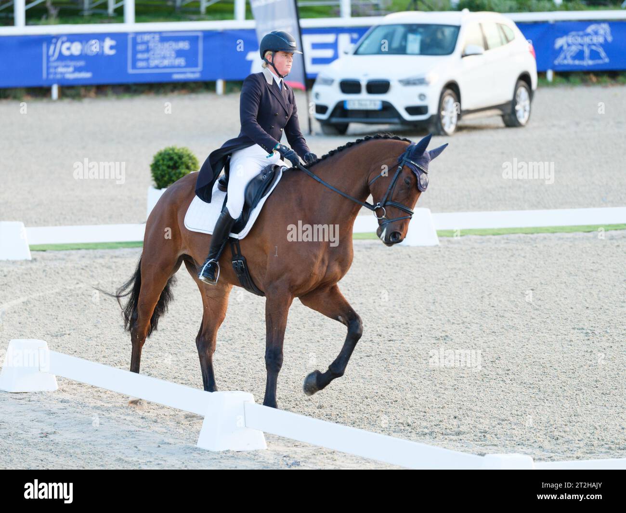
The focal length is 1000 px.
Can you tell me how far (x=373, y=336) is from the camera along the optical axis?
8.39m

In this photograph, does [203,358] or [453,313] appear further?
[453,313]

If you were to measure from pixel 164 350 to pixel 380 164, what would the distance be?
9.19 feet

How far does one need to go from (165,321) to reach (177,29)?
1552cm

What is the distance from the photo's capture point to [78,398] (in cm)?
702

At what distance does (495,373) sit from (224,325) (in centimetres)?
266

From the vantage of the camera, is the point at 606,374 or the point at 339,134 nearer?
the point at 606,374

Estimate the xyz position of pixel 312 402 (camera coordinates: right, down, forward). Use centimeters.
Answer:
(0, 99, 682)

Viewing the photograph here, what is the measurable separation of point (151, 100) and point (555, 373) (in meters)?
17.9

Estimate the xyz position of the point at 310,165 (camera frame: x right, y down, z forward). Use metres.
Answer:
(-0.02, -0.60, 6.66)

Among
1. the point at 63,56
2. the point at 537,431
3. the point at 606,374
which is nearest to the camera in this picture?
the point at 537,431

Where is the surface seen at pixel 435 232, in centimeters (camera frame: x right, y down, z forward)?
(145, -28, 1188)

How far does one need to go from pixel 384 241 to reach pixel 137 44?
18417 millimetres

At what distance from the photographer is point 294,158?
6.50 meters

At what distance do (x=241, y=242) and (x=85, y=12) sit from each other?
26.7 metres

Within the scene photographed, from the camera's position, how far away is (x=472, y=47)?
18062mm

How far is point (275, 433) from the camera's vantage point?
5527 mm

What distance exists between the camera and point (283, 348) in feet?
25.5

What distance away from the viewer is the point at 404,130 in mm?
18797

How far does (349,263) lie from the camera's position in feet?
21.5

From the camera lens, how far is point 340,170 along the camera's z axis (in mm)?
6469

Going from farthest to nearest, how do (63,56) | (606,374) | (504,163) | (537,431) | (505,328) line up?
(63,56)
(504,163)
(505,328)
(606,374)
(537,431)

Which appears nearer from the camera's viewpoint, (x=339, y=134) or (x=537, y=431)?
(x=537, y=431)
